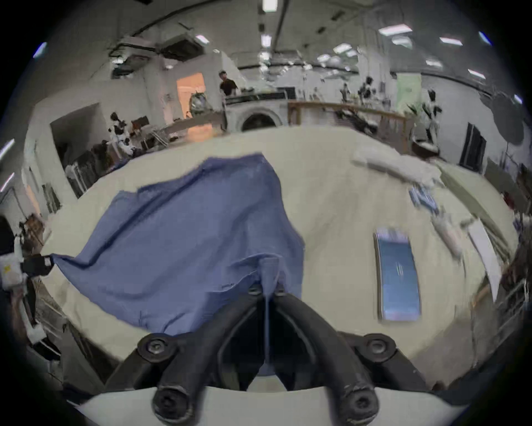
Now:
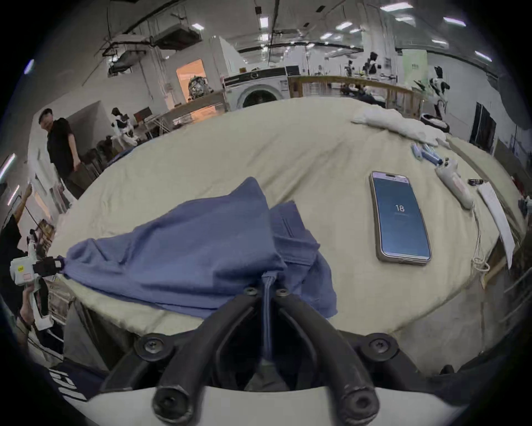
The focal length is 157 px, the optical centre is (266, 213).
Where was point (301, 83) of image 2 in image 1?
[299, 108]
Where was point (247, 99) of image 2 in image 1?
[246, 121]
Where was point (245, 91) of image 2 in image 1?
[244, 113]
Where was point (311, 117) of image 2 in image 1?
[313, 153]
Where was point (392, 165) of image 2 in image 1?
[392, 213]
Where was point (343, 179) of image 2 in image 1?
[350, 234]
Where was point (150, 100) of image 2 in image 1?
[148, 109]
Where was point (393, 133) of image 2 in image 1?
[392, 175]
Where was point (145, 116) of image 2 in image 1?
[142, 125]
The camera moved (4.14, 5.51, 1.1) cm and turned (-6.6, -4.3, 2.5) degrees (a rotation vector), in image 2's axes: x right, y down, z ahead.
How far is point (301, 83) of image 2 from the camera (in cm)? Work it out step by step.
Match in image 1: (299, 108)
Lens distortion: too large to triangulate
Estimated depth: about 116.5 cm
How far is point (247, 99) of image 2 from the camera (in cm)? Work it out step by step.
Match in image 1: (246, 121)
Lens distortion: too large to triangulate
Estimated depth: about 125.7 cm
